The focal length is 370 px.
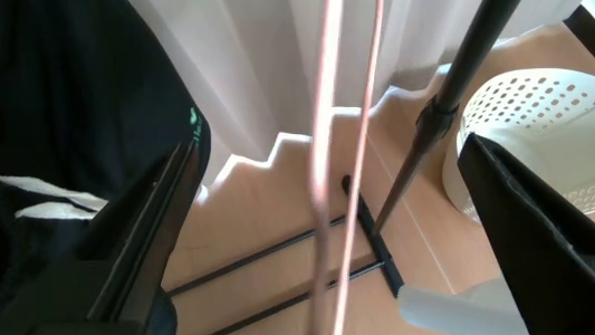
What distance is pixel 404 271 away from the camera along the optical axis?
3.700 ft

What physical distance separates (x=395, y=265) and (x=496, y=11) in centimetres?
99.2

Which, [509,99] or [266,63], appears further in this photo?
[509,99]

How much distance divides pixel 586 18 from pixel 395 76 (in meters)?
0.720

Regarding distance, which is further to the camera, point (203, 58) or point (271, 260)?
point (271, 260)

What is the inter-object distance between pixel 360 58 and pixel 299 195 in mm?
488

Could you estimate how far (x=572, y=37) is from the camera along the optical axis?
131.4cm

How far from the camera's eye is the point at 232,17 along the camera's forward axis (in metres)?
0.754

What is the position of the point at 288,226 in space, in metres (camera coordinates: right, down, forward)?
(-0.026, 0.194, 1.208)

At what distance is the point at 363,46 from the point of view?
969mm

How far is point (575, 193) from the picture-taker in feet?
3.189

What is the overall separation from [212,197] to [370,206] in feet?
1.762

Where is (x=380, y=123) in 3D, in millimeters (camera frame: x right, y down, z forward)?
(300, -158, 1303)

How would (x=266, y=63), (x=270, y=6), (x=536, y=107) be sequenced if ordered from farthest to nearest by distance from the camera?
(x=536, y=107), (x=266, y=63), (x=270, y=6)

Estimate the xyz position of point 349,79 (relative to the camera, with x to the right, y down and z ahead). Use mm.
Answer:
(165, -270, 1119)

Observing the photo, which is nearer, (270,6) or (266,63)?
(270,6)

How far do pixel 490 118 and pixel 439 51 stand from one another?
274 millimetres

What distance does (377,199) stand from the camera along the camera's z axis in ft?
3.969

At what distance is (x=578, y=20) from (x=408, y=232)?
3.230 ft

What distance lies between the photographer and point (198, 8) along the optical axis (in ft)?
2.158

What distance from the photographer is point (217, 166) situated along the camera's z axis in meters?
1.215

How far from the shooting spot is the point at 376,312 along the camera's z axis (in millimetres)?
1098

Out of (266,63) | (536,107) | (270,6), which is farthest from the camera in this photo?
(536,107)
